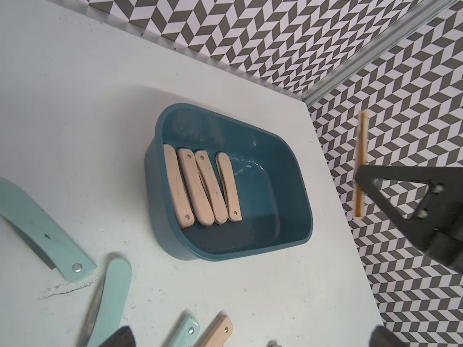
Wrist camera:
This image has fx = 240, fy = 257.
**quick check: the blue storage box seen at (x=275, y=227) left or right of the tool tip**
right

**How far must the end effector move forward until its tips are level with the blue storage box? Measure in cm. Digits only.**
29.3

